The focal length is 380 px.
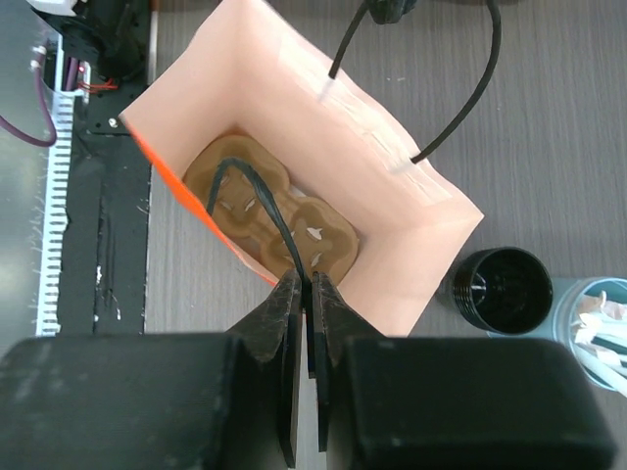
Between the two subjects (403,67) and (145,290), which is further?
(403,67)

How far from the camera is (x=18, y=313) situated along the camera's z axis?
0.464 m

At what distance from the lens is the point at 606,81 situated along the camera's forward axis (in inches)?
21.95

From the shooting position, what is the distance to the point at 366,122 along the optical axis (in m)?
0.258

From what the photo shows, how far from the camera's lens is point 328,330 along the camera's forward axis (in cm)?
8.7

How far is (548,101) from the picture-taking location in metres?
0.547

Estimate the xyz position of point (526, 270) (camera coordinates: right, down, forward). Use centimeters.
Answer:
(22.4, 3.8, 40.4)

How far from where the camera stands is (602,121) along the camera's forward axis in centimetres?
55.0

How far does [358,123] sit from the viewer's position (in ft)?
0.867

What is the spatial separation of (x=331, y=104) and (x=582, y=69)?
50.4cm

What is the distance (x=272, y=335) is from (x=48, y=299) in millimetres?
504

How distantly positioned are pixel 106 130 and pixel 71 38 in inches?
4.85

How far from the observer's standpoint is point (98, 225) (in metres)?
0.481

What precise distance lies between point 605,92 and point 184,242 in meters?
0.635

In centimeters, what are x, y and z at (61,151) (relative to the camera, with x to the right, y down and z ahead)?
(-32.6, -10.7, 48.8)

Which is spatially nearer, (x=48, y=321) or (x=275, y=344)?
(x=275, y=344)

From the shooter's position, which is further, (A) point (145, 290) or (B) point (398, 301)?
(A) point (145, 290)

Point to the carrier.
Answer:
[265, 201]
